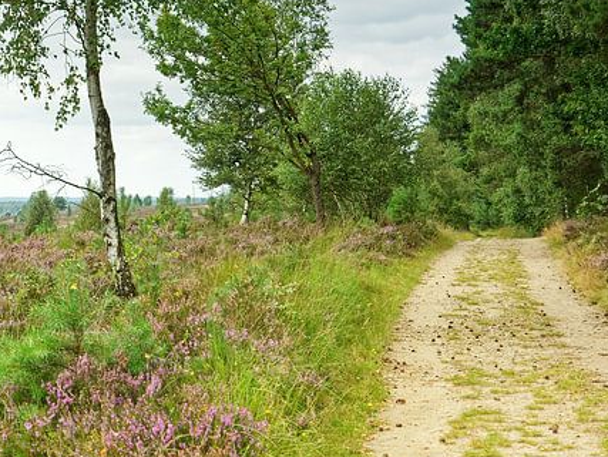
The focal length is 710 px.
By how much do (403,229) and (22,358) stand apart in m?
19.5

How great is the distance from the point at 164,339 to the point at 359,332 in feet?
13.9

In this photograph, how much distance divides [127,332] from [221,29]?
14.7 m

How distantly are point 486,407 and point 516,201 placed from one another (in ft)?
118

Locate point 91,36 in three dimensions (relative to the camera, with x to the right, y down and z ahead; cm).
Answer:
(-309, -278, 1047)

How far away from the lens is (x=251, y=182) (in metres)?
32.4

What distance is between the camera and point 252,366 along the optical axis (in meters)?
6.92

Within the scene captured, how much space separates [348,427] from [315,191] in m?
15.6

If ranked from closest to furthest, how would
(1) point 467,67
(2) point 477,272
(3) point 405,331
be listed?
(3) point 405,331
(2) point 477,272
(1) point 467,67

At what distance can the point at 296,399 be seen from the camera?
22.8 feet

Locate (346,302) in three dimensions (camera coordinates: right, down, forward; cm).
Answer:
(68, 120, 1144)

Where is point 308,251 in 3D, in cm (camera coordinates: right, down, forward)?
(9, 50, 1520)

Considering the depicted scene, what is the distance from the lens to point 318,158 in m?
23.1

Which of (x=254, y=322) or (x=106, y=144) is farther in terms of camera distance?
(x=106, y=144)

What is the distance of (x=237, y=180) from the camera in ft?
118

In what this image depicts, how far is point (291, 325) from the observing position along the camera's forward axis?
8898 millimetres

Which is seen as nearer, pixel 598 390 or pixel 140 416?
pixel 140 416

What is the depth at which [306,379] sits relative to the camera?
7.48 m

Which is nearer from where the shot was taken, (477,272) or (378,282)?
(378,282)

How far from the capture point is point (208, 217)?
2242 centimetres

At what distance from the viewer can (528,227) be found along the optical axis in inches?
1687

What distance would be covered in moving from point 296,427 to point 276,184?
2054 centimetres

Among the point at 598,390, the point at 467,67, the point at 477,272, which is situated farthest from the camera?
the point at 467,67
